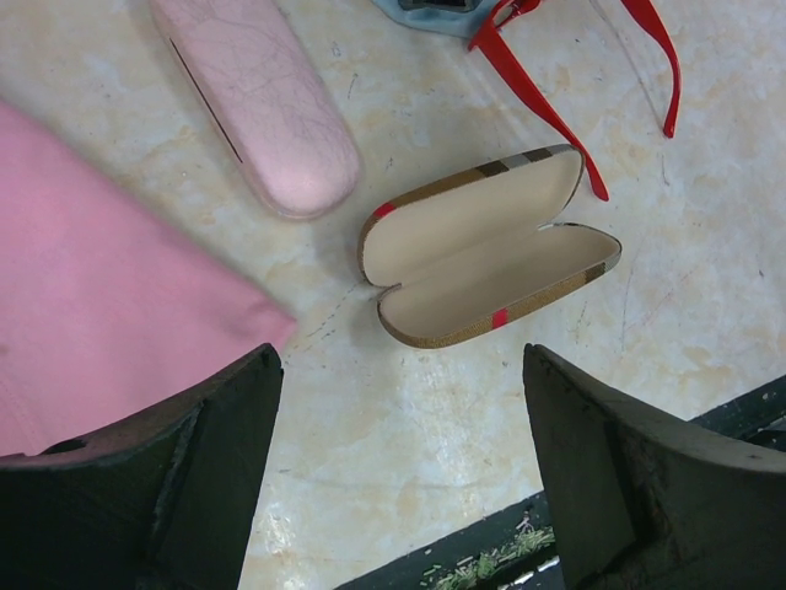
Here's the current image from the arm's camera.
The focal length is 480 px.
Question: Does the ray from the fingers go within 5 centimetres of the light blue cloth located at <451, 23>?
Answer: yep

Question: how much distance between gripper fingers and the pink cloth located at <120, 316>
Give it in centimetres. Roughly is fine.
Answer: about 15 centimetres

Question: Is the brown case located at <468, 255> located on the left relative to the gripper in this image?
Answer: nope

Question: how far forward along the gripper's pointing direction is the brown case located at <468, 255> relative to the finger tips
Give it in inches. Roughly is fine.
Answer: about 6 inches

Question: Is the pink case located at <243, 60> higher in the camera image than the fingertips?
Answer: yep

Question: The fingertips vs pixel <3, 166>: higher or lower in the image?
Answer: lower

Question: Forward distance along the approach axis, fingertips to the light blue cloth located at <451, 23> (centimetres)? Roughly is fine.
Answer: about 27 centimetres

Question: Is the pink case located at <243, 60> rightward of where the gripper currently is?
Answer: nope

